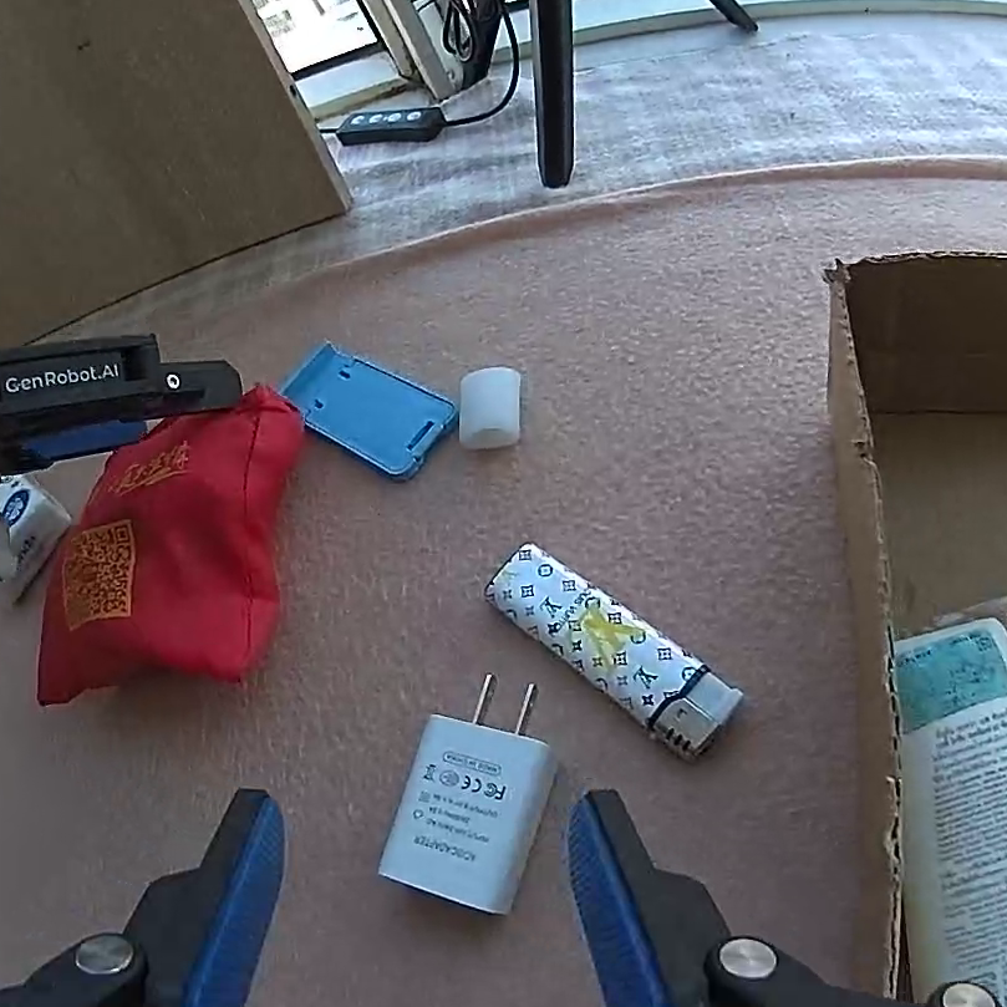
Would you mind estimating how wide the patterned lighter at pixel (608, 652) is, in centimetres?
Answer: 2.3 cm
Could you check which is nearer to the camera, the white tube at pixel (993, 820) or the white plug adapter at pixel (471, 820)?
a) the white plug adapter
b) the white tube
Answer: b) the white tube
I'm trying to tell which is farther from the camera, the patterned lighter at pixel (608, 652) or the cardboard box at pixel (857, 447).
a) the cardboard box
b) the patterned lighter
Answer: b) the patterned lighter
